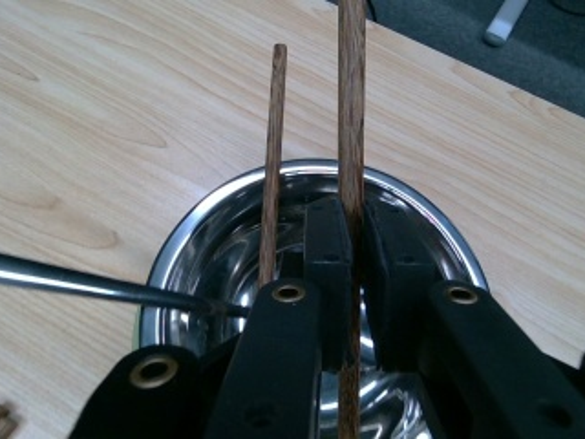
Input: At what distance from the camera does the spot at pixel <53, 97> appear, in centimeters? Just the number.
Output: 25.8
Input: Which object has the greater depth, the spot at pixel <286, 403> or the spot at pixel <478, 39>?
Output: spot at pixel <478, 39>
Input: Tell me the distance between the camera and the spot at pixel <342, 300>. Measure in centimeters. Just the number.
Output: 7.8
